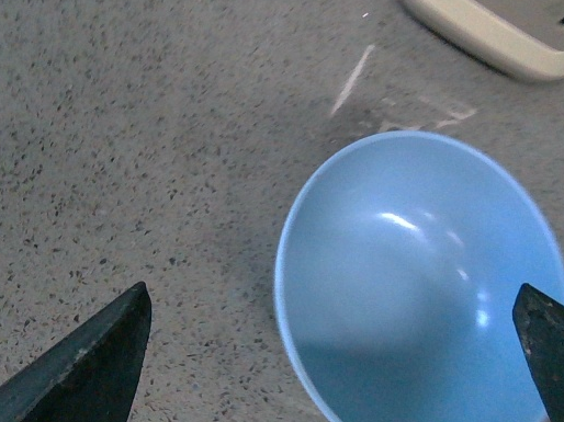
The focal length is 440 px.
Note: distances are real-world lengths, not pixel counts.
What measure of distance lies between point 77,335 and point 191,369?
122 mm

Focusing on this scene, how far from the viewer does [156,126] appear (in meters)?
0.222

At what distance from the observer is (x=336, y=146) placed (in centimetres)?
24.9

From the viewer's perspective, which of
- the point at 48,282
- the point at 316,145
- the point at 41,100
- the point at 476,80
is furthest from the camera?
the point at 476,80

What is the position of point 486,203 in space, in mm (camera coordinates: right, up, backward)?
(100, 4, -211)

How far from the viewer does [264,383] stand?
0.656 feet

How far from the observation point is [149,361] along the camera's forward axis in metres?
0.189

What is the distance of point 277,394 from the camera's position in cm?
20.0

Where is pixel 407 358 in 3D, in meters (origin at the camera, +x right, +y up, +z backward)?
(0.061, -0.072, -0.213)

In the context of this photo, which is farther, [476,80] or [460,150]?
[476,80]

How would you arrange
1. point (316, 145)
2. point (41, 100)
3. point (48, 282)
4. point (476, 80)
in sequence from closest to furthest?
point (48, 282) → point (41, 100) → point (316, 145) → point (476, 80)

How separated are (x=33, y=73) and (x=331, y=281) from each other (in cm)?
17.7

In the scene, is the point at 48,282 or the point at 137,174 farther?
the point at 137,174

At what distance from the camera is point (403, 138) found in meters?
0.189

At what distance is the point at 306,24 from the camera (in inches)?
10.60

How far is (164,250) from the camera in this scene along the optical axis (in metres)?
0.205

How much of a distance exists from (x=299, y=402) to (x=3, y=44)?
8.76 inches

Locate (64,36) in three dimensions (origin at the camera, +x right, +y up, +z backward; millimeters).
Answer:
(-111, 89, -222)

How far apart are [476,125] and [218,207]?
0.593ft

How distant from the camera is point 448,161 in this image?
0.202m

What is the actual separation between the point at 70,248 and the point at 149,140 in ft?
0.208

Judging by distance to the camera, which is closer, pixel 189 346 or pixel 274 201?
pixel 189 346

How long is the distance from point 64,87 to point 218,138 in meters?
0.079
